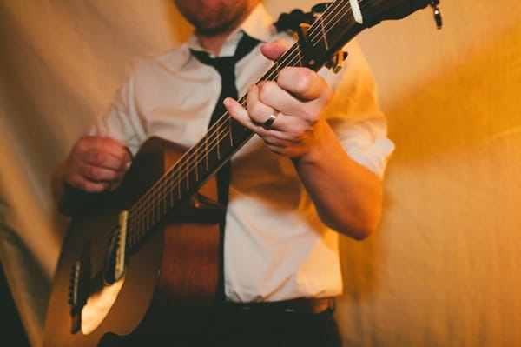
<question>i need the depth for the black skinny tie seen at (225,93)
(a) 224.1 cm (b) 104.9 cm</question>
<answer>(b)</answer>
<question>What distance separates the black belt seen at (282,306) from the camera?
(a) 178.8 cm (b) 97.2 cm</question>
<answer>(b)</answer>
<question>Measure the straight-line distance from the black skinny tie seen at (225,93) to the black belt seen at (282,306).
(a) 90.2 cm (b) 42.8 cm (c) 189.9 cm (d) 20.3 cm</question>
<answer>(b)</answer>
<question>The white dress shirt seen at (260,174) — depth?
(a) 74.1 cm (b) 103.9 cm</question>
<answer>(b)</answer>
